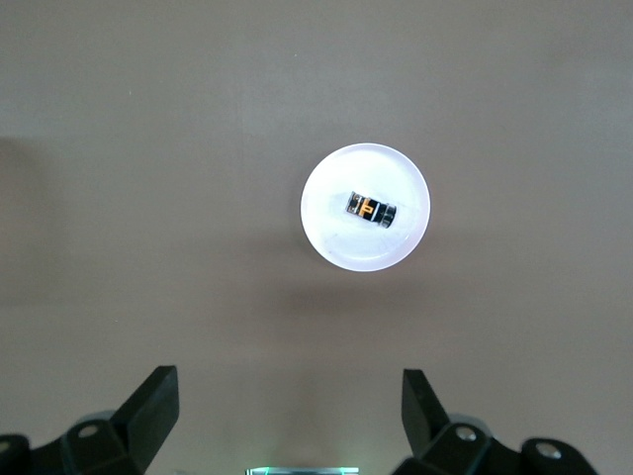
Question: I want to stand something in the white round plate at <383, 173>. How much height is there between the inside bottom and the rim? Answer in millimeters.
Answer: 15 mm

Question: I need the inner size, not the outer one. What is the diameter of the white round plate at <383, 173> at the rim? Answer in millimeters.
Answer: 175 mm

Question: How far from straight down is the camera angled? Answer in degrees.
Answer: 11°

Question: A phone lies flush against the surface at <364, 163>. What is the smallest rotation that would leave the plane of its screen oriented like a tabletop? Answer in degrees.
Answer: 4°

